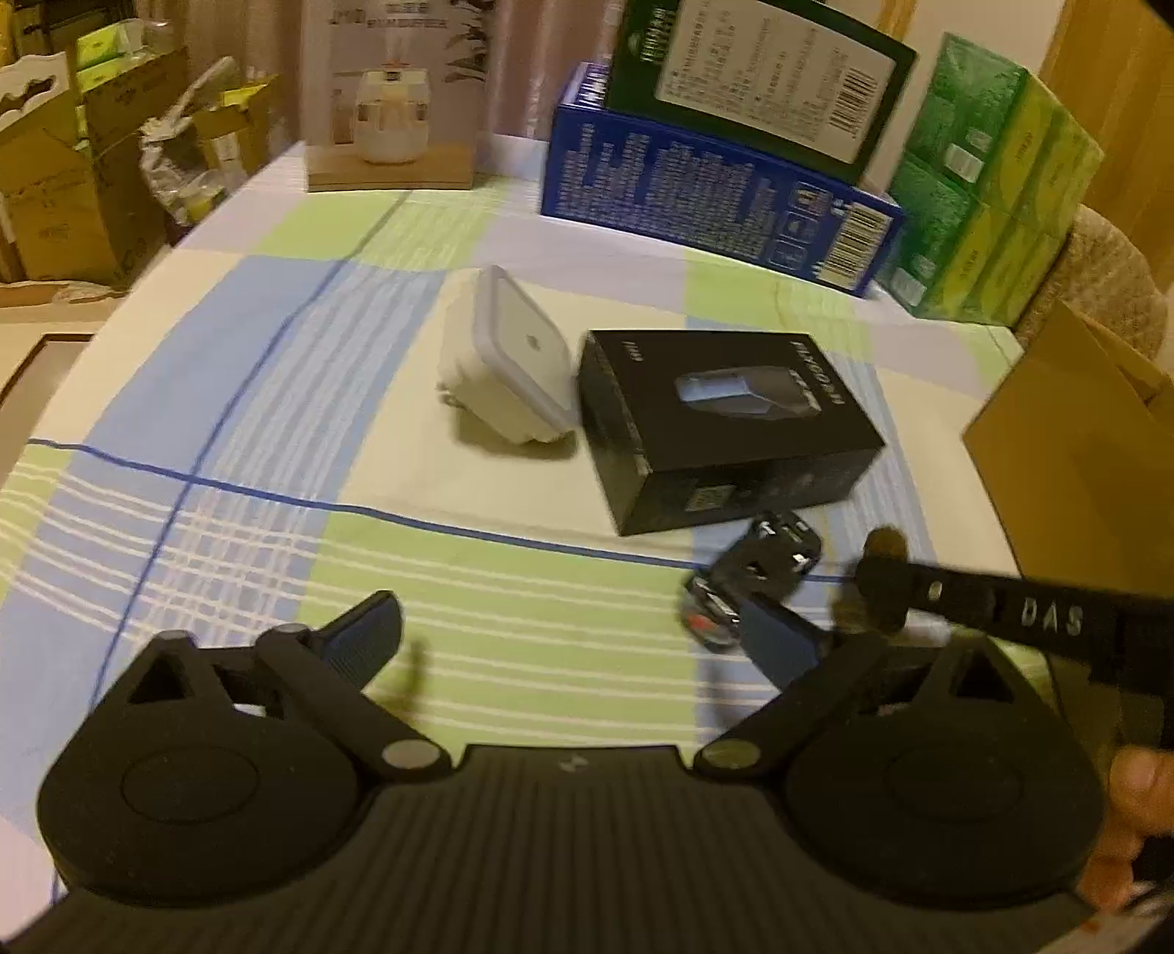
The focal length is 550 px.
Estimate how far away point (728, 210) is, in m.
0.361
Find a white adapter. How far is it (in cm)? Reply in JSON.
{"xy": [507, 360], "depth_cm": 19.8}
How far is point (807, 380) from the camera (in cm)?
23.6
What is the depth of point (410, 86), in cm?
30.6
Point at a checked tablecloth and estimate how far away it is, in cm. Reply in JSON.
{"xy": [294, 412], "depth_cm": 22.7}
